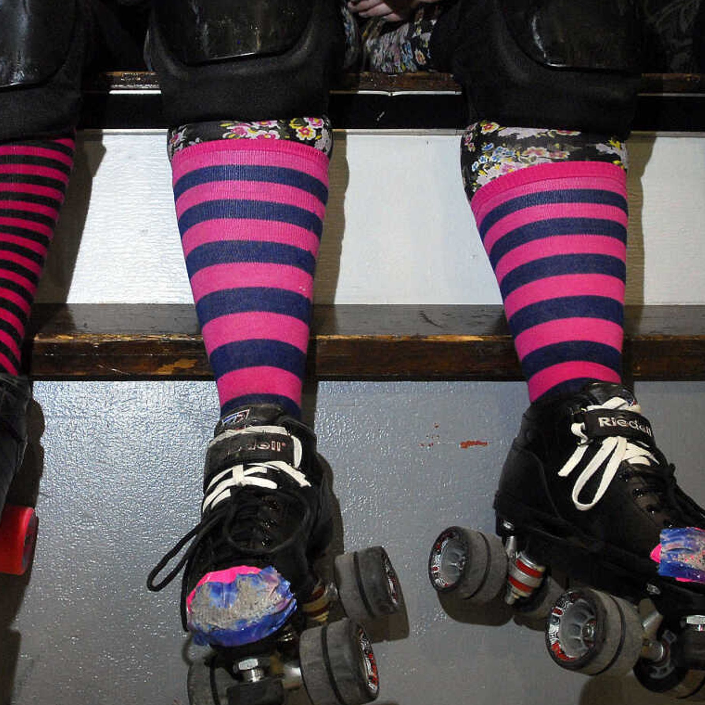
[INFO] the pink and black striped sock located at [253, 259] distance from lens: 0.81 metres
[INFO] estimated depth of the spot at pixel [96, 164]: 1.03 metres
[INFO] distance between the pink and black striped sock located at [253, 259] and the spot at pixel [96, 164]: 0.28 metres
